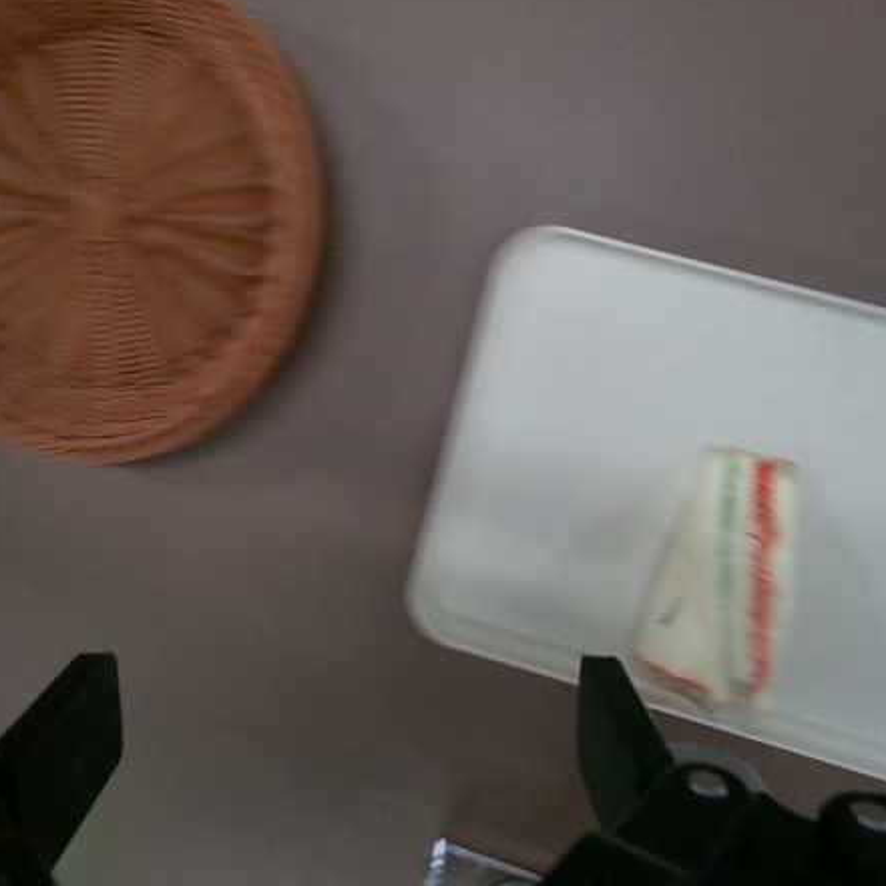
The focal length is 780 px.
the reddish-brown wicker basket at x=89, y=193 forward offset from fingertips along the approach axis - 34.4 centimetres
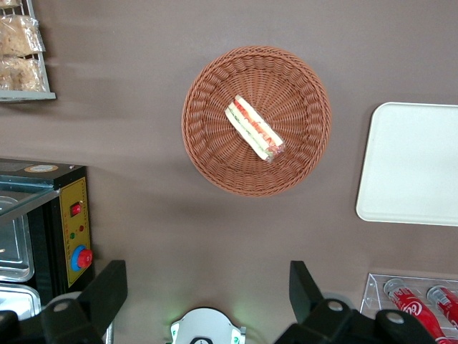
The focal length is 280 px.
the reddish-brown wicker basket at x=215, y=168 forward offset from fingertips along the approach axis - 43.5 centimetres
